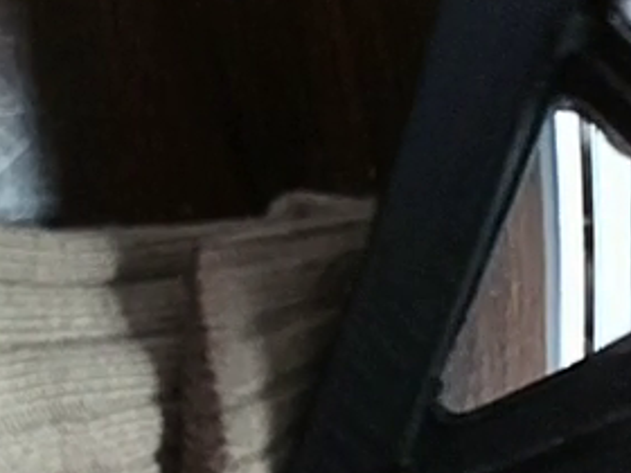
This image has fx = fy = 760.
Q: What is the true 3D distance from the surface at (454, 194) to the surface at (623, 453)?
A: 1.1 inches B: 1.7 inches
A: A
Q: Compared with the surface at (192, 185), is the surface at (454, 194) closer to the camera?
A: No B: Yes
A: B
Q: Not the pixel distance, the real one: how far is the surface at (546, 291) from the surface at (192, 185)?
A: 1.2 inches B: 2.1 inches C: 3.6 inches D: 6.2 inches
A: C
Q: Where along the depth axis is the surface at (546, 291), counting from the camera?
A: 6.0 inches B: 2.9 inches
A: A
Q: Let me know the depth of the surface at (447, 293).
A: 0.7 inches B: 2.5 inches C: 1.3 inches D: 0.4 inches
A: B
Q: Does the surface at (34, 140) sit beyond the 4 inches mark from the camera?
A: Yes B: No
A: B
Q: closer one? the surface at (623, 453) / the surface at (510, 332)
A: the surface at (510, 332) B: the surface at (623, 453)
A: B
